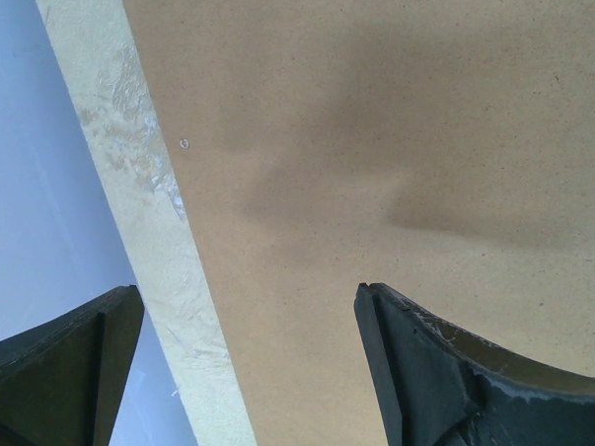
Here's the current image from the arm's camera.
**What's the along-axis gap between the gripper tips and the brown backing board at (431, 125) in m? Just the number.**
0.047

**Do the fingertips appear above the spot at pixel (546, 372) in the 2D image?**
yes

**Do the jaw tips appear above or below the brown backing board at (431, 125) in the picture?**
below

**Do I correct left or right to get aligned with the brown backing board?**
right

